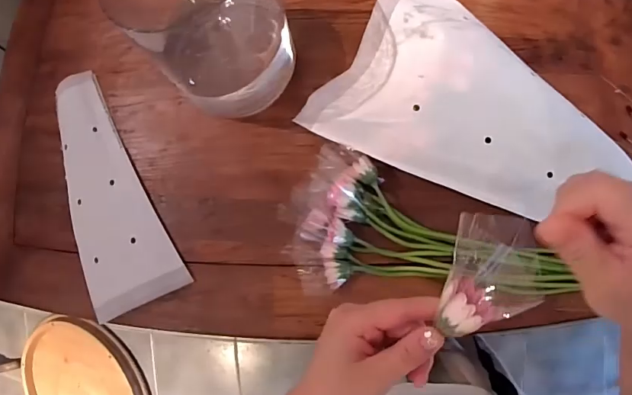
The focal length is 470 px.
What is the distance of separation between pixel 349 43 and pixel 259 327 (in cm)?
45.2

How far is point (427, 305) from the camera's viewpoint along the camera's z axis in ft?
0.953

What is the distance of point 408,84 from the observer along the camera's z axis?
1.866 feet

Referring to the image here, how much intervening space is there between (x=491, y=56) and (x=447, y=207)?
0.217m

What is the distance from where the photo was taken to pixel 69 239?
2.334 ft

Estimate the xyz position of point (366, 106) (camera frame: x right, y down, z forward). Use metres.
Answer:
(0.063, -0.115, 0.591)

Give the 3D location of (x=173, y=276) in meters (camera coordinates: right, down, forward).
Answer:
(-0.216, 0.120, 0.678)

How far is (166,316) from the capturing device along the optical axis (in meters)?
0.707

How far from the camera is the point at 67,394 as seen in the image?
5.010 ft

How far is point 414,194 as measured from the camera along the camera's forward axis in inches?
25.89

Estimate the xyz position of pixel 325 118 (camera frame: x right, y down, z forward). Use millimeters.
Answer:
(12, -103, 613)

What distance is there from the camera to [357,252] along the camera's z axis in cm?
64.9

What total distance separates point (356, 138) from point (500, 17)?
0.329 m

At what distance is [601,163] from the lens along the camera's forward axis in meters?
0.550

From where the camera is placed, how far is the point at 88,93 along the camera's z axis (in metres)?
0.737
